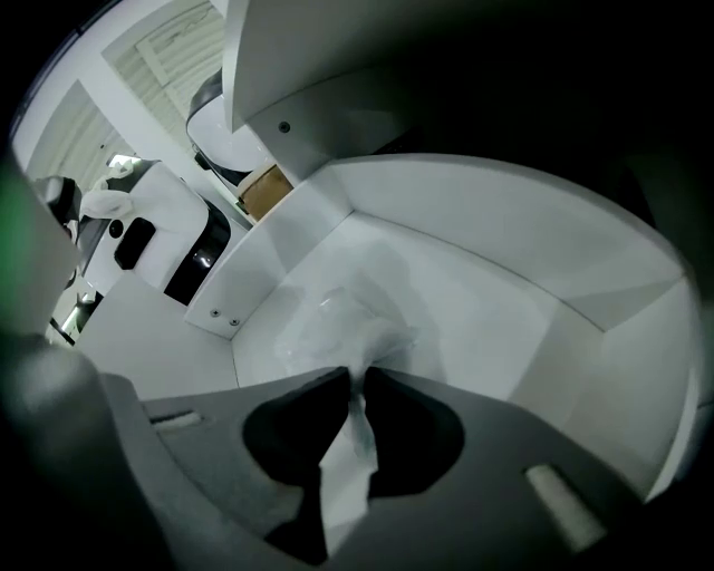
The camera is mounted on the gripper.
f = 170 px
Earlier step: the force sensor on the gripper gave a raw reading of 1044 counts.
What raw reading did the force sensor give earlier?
1044 counts

What's the depth of the surface at x=491, y=371 in this frame? [cm]
9.6

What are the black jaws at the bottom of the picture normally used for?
Gripping and holding objects

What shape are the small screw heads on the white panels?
Round

The open white desk drawer at x=503, y=279 and the surface at x=344, y=211: which of them is farther from the lens?
surface at x=344, y=211

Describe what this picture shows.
A gripper with black jaws holds some crumpled clear plastic over an open white compartment, with white and black machines in the background.

Camera-to-surface at x=261, y=303 range? [cm]
24.0

